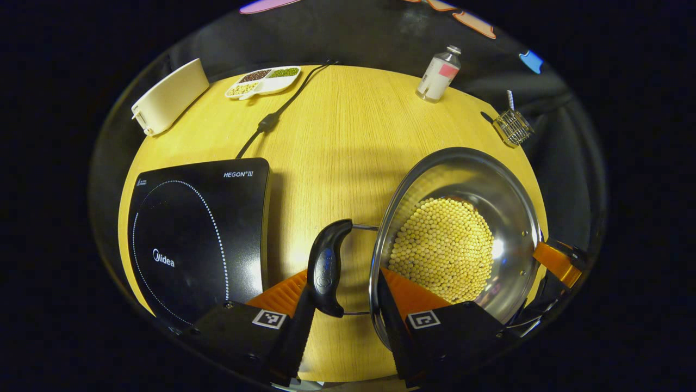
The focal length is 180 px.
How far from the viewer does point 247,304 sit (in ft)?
0.236

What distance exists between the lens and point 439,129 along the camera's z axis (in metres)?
0.273

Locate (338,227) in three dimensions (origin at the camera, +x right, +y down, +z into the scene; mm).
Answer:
(-7, 22, 121)

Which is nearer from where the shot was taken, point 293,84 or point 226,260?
point 226,260

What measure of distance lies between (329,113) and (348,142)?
78 mm

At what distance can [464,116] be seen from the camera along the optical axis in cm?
31.0

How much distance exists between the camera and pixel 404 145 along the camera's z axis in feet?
0.805

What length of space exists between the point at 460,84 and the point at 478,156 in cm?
45.6

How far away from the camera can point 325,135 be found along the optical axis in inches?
9.29

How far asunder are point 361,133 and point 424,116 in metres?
0.154

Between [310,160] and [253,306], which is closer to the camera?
[253,306]

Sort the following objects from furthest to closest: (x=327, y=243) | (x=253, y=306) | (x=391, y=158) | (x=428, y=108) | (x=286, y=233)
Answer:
(x=428, y=108)
(x=391, y=158)
(x=286, y=233)
(x=327, y=243)
(x=253, y=306)

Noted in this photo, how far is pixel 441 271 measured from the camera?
0.547ft

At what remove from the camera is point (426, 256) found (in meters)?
0.173

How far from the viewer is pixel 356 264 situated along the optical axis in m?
0.180

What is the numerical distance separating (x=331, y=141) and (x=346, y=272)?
0.193 metres

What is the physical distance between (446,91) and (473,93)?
148mm

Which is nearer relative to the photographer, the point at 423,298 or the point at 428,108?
the point at 423,298

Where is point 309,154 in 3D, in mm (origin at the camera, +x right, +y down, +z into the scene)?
(-52, -68, 221)

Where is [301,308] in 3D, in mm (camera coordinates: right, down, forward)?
(-27, 72, 81)

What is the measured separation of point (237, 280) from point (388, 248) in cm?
14.9

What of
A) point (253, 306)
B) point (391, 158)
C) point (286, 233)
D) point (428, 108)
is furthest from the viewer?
point (428, 108)

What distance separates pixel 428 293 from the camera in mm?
90
